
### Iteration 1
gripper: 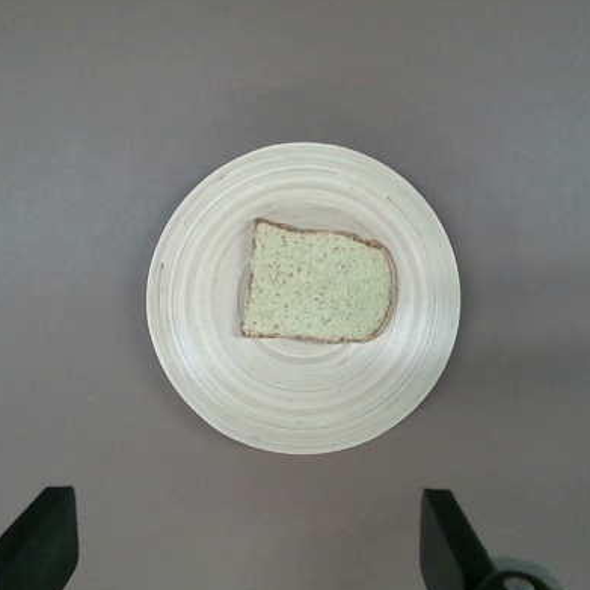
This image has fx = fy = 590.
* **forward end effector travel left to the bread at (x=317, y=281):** 413 millimeters

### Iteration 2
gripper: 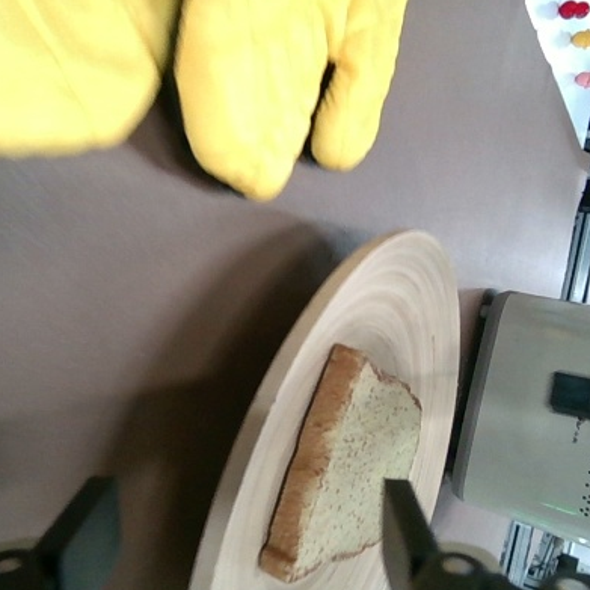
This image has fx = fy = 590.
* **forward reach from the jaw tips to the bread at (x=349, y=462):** 68 millimeters
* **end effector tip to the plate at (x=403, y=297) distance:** 164 millimeters
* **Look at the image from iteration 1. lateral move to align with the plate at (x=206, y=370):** Left 70 millimeters
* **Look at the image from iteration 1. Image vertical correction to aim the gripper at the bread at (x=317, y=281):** Up
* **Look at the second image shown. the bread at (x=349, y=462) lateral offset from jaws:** Right 36 millimeters
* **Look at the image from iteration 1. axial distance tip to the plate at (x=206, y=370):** 420 millimeters
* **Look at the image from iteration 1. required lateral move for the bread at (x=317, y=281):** Right
